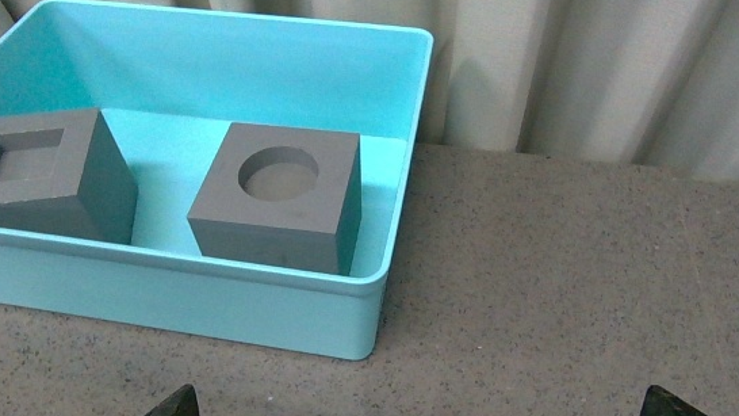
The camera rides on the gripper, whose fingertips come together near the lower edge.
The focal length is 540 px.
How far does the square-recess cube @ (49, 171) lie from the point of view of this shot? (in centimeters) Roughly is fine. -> 35
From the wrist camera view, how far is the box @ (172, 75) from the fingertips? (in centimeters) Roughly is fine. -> 45
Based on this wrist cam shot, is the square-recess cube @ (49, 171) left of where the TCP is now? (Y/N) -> Y
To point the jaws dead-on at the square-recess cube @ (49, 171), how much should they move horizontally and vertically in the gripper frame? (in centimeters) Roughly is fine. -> left: 22, then down: 4
